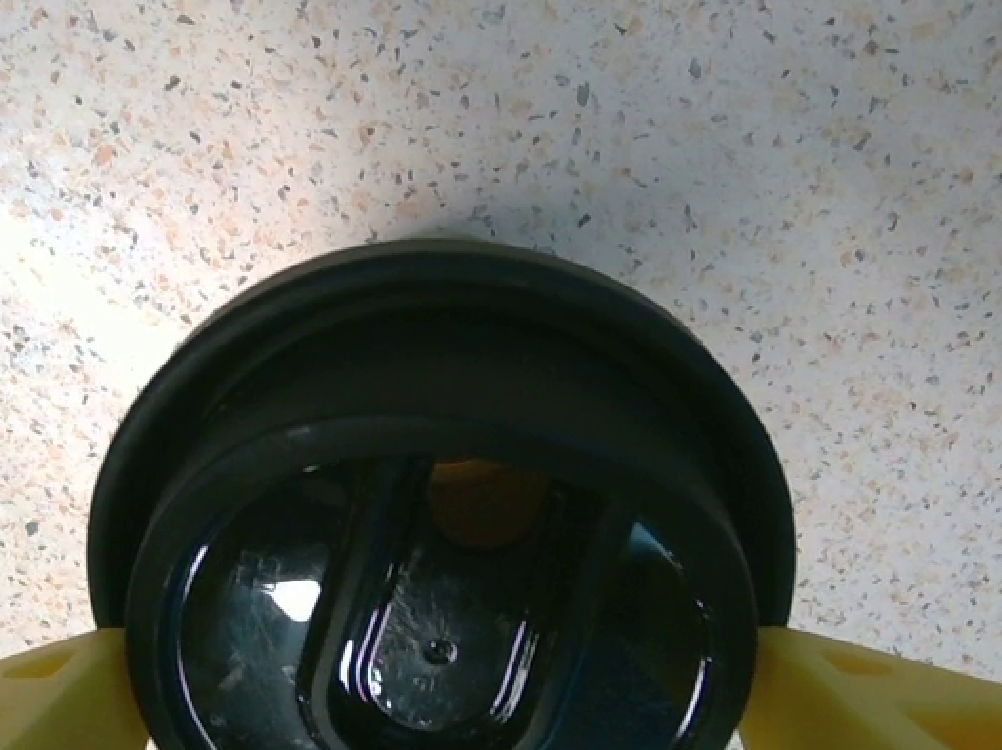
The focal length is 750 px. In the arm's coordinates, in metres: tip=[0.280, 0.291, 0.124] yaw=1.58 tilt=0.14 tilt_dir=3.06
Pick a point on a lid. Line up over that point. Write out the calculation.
Lid: at (448, 554)
Going straight down, the gripper lands at: (442, 665)
Gap right in the image ≈ 0.001 m
Gap up in the image ≈ 0.019 m
Image right, in the arm's axes = (cos(yaw), sin(yaw)) = (cos(1.58), sin(1.58)) = (-0.009, 1.000)
Image up, in the arm's axes = (-sin(yaw), cos(yaw)) = (-1.000, -0.009)
Move = gap right · image right + gap up · image up = 0.001 · (-0.009, 1.000) + 0.019 · (-1.000, -0.009) = (-0.019, 0.001) m
Goal = tip + move = (0.280, 0.291) + (-0.019, 0.001) = (0.261, 0.292) m
Distance to move = √((-0.019)² + 0.001²) = 0.019 m
Already lined up (within 0.02 m)? 0.019 < 0.02, so yes
